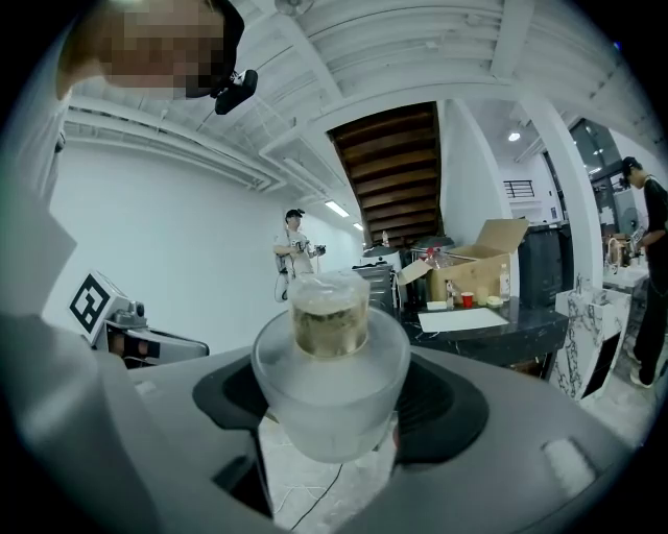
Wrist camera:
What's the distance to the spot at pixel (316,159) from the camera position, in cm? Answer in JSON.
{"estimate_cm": 218.2}
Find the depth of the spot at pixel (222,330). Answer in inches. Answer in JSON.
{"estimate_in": 62.4}
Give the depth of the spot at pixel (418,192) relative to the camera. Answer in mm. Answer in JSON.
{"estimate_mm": 2140}
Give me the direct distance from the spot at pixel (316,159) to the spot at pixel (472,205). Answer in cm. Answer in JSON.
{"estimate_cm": 221.2}
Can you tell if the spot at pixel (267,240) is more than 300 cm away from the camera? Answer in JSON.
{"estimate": false}
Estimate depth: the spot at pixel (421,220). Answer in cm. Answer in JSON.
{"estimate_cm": 257.0}
